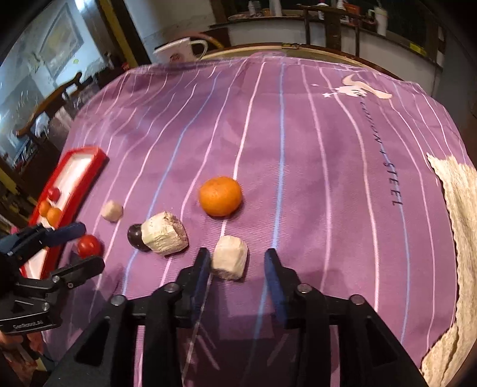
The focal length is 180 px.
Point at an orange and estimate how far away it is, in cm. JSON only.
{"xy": [221, 194], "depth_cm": 13.6}
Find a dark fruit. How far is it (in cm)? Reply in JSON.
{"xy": [134, 235], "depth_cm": 14.2}
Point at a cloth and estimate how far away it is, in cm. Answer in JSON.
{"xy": [325, 147], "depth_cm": 16.8}
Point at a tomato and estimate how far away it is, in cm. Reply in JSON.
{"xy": [88, 243], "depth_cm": 14.9}
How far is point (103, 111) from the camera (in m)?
0.336
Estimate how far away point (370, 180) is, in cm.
14.0
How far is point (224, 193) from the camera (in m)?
0.137
